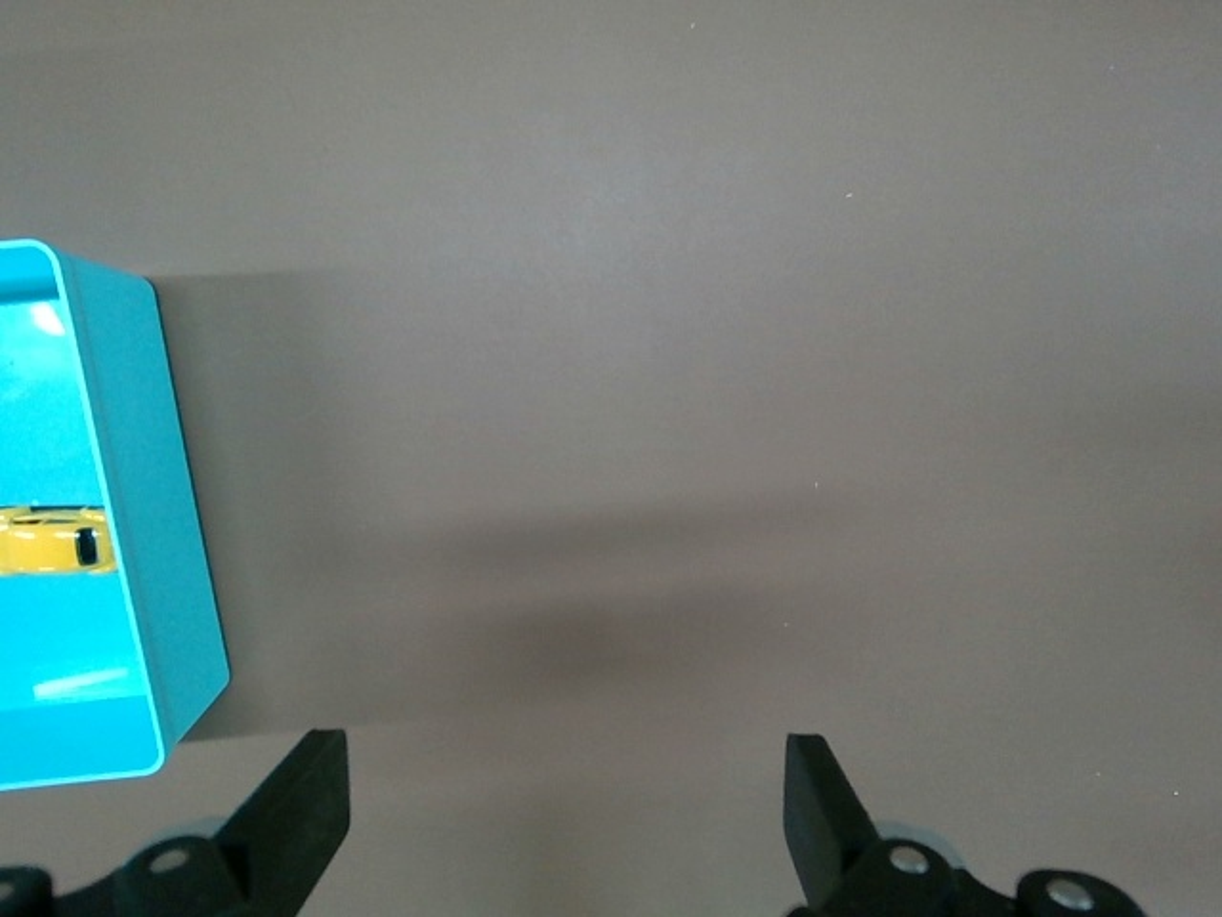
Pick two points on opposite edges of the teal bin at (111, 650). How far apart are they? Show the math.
Physical span ≈ 31.7 cm
Edge pixels: (114, 272), (114, 776)
Apparent span = 776 − 272 = 504 px
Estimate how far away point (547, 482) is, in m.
0.53
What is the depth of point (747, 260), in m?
0.51
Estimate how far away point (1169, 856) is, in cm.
58.8
